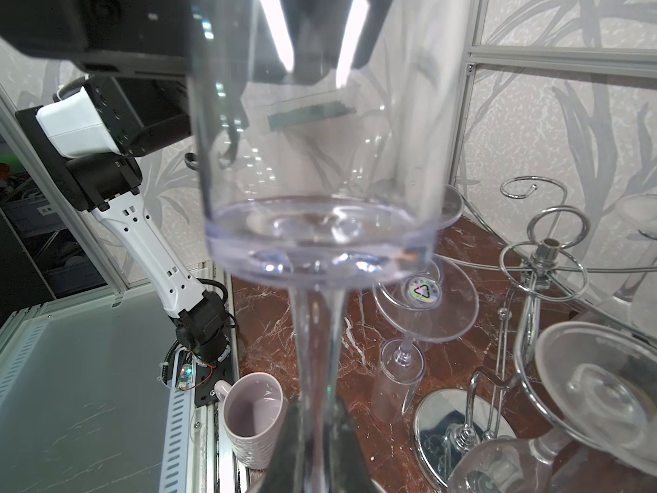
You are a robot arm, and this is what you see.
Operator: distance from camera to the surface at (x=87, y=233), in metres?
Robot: Around 0.633 metres.
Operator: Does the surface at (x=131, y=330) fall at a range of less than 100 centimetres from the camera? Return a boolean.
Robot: true
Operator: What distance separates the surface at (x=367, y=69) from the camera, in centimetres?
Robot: Around 8.5 centimetres.
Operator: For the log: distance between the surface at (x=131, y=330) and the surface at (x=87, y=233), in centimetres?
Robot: About 24.1 centimetres, straight-line.
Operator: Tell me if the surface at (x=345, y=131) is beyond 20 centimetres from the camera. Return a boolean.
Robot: false
